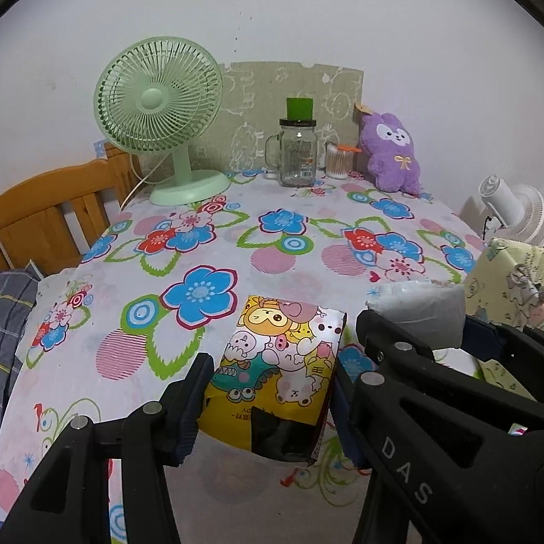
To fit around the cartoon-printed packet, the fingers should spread 4.6 centimetres.
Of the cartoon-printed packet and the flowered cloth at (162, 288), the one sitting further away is the flowered cloth.
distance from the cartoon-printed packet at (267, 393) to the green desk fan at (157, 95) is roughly 40.9 centimetres
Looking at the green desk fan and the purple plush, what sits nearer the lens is the green desk fan.
